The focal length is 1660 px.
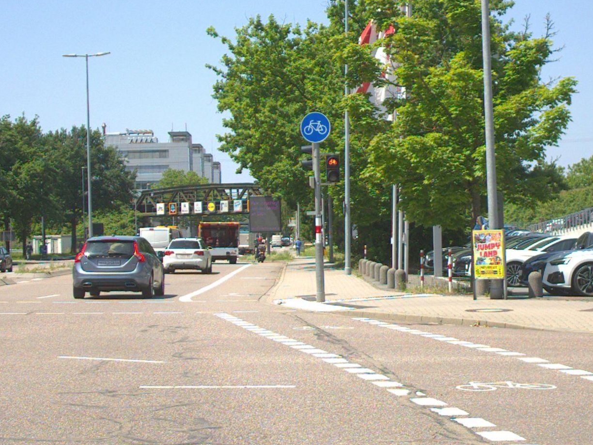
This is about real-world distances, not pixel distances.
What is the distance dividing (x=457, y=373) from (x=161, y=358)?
3.76 metres

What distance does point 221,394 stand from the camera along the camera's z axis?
14385mm

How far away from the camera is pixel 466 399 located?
1391cm

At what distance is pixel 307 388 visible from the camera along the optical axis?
48.3 feet

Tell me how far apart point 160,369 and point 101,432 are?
5.14 meters

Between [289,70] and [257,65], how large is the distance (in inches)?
52.6

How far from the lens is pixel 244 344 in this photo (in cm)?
2065

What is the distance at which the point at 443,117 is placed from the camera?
33.7m

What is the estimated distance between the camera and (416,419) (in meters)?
12.5

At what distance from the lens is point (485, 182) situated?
114 feet

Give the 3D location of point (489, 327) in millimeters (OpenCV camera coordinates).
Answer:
(2780, 1514, 23945)

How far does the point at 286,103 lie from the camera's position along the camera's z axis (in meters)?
63.3

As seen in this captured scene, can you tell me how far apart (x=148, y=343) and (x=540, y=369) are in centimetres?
602

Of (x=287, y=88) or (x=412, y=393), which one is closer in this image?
(x=412, y=393)

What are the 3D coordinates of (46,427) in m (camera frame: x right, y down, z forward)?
(-1.83, 1.49, 12.17)

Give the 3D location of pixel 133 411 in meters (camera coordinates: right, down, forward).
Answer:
(-1.29, 1.49, 13.14)

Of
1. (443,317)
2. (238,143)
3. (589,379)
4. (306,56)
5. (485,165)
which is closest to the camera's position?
(589,379)

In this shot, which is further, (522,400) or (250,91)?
(250,91)

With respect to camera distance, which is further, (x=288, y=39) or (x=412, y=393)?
(x=288, y=39)

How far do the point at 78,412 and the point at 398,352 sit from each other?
6.35 metres

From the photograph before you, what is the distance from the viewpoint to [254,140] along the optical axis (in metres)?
77.5

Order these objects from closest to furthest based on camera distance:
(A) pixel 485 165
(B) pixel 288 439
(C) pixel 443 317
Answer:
(B) pixel 288 439
(C) pixel 443 317
(A) pixel 485 165

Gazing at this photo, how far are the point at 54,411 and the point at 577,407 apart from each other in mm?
4177
